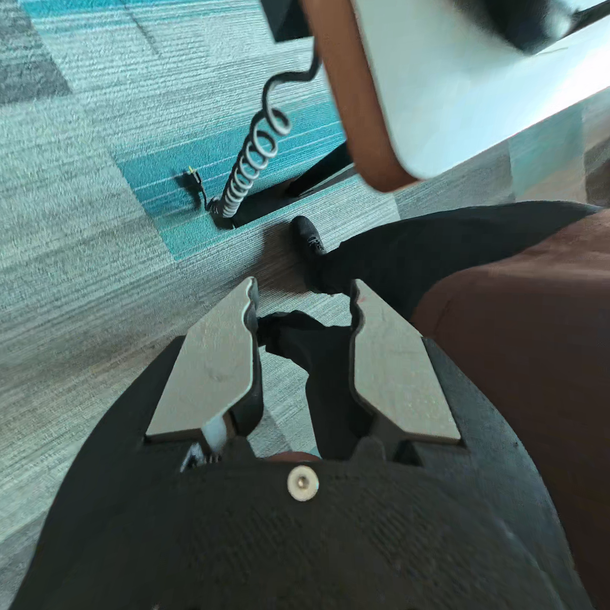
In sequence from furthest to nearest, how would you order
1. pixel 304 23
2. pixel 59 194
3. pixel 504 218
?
pixel 59 194, pixel 504 218, pixel 304 23

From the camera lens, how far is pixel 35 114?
0.620 meters

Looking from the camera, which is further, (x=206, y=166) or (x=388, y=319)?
(x=206, y=166)

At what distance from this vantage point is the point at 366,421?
0.070m

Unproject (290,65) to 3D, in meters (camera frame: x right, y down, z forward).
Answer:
(-0.050, -0.813, 0.869)

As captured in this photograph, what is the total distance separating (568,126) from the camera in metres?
1.701

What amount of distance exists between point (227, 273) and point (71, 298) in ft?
1.362

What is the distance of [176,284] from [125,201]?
0.262 m

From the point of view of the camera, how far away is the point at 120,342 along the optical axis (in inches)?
29.71

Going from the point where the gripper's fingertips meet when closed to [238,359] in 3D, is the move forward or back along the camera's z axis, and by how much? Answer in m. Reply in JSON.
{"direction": "back", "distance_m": 0.069}

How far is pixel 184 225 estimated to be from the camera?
790 mm

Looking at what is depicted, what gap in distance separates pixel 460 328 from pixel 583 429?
0.083 meters

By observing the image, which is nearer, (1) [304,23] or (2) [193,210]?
(1) [304,23]

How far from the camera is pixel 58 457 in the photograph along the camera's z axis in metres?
0.723

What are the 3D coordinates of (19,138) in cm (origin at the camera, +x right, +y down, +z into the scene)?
(-68.4, -40.1, 61.4)

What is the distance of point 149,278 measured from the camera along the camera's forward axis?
767mm

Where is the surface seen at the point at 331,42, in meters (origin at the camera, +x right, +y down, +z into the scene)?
(0.013, -0.130, 0.126)

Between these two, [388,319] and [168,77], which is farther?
[168,77]

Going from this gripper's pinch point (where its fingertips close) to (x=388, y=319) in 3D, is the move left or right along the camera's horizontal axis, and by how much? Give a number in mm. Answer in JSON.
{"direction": "right", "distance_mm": 33}

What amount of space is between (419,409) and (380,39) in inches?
6.33

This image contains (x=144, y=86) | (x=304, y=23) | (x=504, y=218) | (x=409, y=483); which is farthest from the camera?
(x=144, y=86)

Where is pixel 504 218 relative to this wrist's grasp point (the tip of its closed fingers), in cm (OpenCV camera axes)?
(22.6, -8.3, 13.8)

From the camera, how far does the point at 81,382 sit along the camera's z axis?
72.5cm

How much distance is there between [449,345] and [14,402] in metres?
1.013

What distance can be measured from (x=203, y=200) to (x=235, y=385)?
86.3cm

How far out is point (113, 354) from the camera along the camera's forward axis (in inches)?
29.57

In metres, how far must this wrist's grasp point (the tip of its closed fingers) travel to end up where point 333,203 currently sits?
0.941
